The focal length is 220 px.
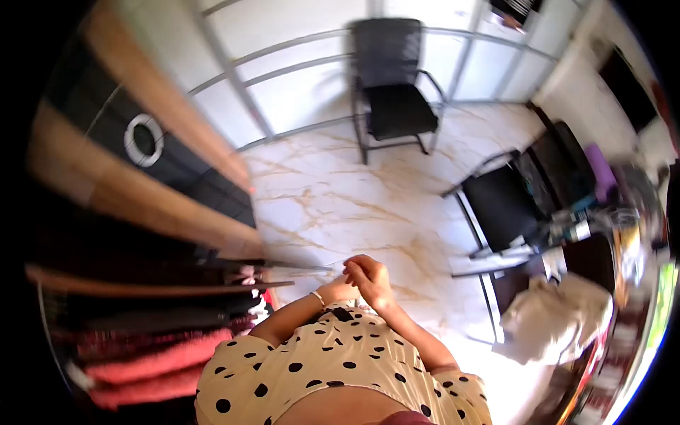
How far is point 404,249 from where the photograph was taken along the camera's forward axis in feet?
4.782

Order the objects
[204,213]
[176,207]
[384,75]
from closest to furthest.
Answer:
1. [176,207]
2. [204,213]
3. [384,75]

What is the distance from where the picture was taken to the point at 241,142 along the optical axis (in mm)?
1599

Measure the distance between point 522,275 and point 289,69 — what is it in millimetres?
1875

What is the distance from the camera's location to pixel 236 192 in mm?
1296

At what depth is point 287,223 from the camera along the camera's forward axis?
5.113 feet

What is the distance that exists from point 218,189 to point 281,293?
2.785 feet

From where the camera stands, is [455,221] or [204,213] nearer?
[204,213]

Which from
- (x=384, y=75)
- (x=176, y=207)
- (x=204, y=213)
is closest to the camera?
(x=176, y=207)

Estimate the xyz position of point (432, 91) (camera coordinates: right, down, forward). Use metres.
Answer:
(0.495, -0.775, 1.152)

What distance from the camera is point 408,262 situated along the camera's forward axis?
4.736 feet

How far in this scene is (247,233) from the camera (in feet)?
4.762

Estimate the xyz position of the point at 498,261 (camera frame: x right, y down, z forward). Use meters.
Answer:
(1.002, 0.326, 1.237)

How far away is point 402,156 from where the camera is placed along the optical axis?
5.311 ft

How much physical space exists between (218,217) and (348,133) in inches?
47.42

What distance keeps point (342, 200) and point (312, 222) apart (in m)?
0.275

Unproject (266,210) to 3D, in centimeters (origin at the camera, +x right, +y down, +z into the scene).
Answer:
(-68.0, -3.0, 159.7)

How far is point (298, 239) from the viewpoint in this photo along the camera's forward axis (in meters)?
1.542

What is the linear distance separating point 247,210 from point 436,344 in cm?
143.6

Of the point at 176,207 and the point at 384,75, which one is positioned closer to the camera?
the point at 176,207

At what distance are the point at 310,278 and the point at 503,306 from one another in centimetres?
124.7

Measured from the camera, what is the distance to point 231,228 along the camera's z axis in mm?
1355
